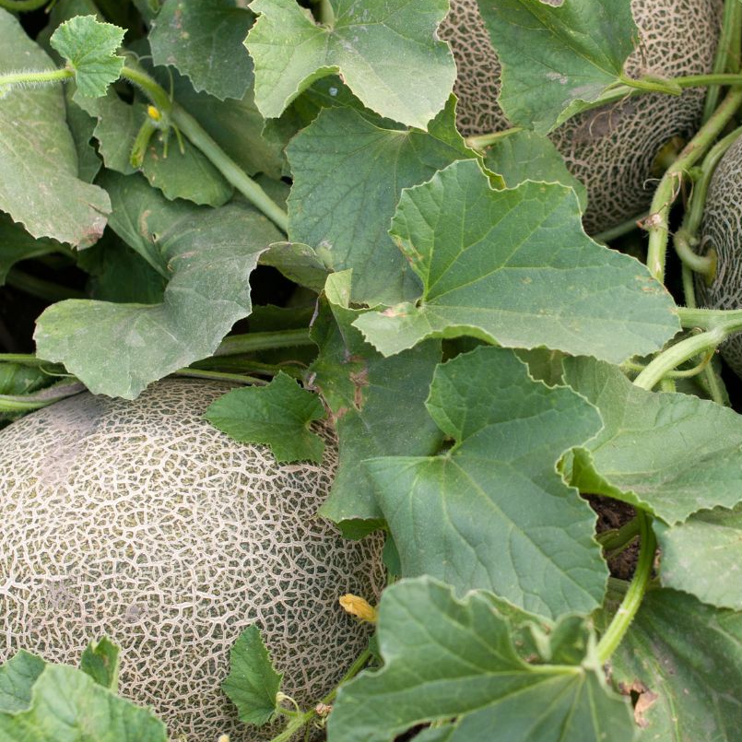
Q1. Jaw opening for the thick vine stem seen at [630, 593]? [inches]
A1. 0.3

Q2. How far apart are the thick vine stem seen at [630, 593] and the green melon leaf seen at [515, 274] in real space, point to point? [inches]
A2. 5.0

